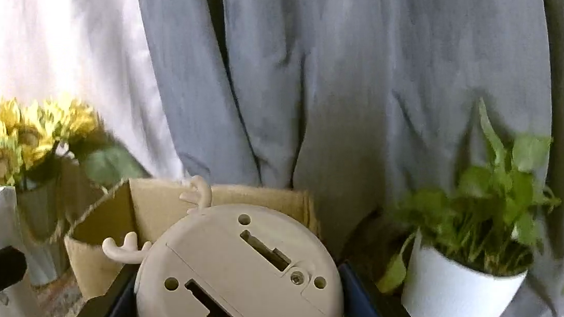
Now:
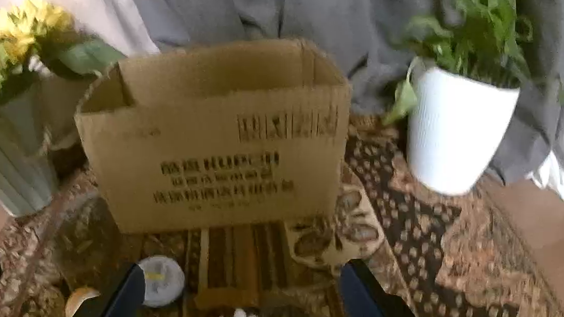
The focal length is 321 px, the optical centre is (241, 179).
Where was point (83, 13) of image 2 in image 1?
[111, 118]
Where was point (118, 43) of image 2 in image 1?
[140, 155]
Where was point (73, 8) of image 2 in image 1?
[103, 111]
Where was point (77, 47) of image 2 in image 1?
[99, 152]
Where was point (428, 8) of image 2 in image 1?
[454, 158]
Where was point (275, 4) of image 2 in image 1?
[290, 146]
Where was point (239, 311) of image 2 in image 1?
out of view
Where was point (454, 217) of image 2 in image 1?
out of view
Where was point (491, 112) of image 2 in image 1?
[485, 299]
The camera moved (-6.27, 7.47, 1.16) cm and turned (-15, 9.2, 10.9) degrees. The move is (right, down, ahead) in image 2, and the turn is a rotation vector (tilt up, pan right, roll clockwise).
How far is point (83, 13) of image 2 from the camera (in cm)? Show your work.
Same point in image 1: (111, 118)
Lens distortion: too large to triangulate
Depth by eye: about 34.5 cm
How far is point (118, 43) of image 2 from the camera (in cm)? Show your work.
Same point in image 1: (140, 155)
Lens distortion: too large to triangulate
Depth by eye: about 38.9 cm
